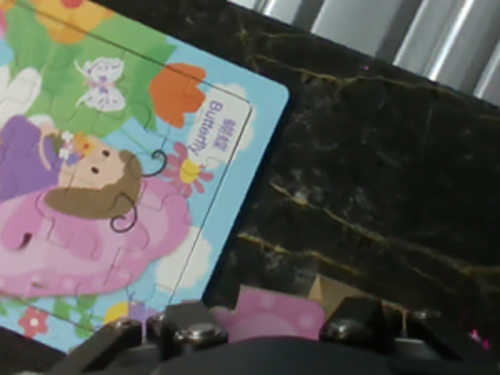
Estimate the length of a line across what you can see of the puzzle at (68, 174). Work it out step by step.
Real span ≈ 14.9 cm
Opposite edges: (2, 326), (135, 22)
Span in pixels = √((135 - 2)² + (326 - 22)²) = 332 px
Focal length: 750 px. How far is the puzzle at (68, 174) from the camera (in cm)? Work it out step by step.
Distance from the camera = focal length × real span / span in pixels = 750 × 14.9 / 332 = 33.7 cm
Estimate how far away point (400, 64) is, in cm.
33.9
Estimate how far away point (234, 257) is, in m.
0.343
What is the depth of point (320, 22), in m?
0.338
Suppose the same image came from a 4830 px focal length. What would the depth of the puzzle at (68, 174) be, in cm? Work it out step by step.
Distance from the camera = focal length × real span / span in pixels = 4830 × 14.9 / 332 = 216.8 cm
